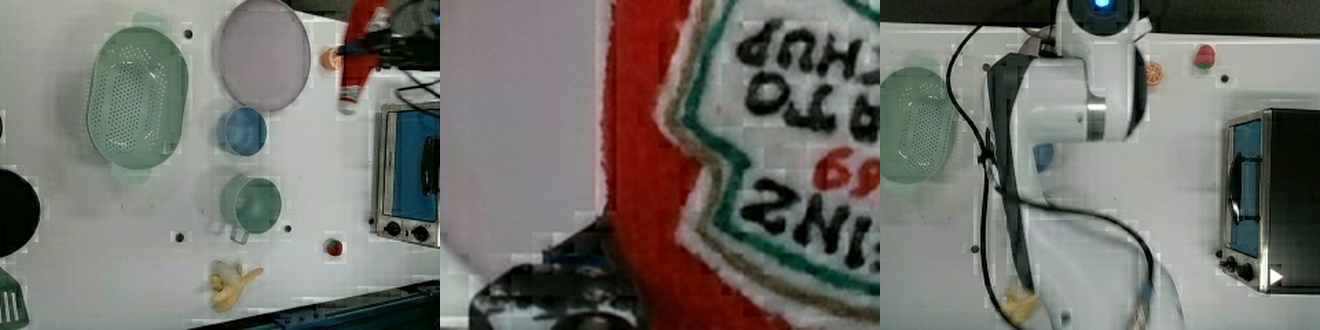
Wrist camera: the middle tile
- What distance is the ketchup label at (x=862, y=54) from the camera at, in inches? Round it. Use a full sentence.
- From the viewpoint of this photo, the ketchup label at (x=862, y=54) is 4 inches away.
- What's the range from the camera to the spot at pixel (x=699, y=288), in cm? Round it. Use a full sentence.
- The spot at pixel (x=699, y=288) has a depth from the camera of 12 centimeters.
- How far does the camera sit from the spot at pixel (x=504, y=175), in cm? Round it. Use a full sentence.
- From the viewpoint of this photo, the spot at pixel (x=504, y=175) is 40 centimeters away.
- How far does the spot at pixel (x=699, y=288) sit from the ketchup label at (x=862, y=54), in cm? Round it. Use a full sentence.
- Taking depth into account, the ketchup label at (x=862, y=54) and the spot at pixel (x=699, y=288) are 4 centimeters apart.
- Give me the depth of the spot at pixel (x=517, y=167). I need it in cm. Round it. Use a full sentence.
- Along the camera's viewing axis, the spot at pixel (x=517, y=167) is 40 centimeters out.
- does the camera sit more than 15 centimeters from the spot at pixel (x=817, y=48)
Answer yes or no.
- no
